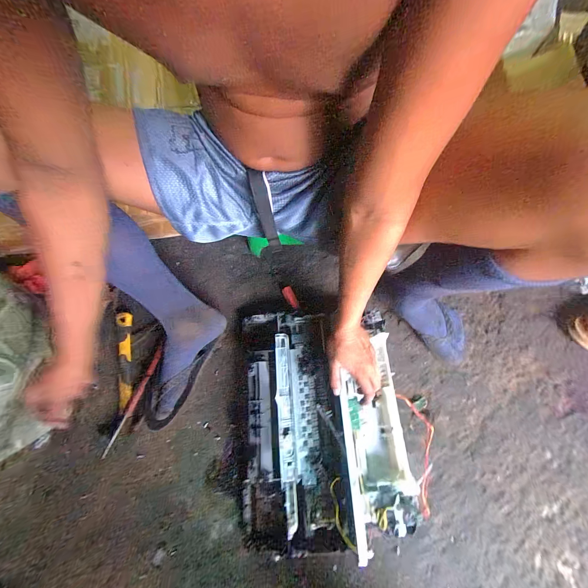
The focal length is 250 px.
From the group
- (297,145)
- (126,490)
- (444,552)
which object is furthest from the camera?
(126,490)

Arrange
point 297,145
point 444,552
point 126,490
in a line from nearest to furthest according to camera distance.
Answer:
point 297,145
point 444,552
point 126,490

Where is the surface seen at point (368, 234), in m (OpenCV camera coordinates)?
(0.093, -0.075, 0.320)

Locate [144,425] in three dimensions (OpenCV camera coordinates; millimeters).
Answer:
(-326, 287, 552)

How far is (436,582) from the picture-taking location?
1.514 feet

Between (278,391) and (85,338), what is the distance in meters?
0.340

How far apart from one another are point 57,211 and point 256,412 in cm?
44.2

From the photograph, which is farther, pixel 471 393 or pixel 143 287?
pixel 471 393

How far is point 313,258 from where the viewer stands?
66.9 centimetres

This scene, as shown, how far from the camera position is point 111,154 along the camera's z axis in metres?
0.366

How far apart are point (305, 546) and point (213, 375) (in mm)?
359

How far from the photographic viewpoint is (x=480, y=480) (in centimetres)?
51.1

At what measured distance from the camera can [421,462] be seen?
514mm

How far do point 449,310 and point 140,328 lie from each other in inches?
28.97

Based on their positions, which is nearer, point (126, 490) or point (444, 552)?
point (444, 552)

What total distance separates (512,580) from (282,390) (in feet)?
1.735

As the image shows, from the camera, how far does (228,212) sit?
471 mm

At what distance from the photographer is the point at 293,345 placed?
0.557 metres

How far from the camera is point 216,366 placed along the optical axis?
0.601 m

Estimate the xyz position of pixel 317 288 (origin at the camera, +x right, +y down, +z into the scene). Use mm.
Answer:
(62, -15, 663)

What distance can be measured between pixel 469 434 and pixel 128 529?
72.3 centimetres

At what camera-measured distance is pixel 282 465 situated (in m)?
0.477
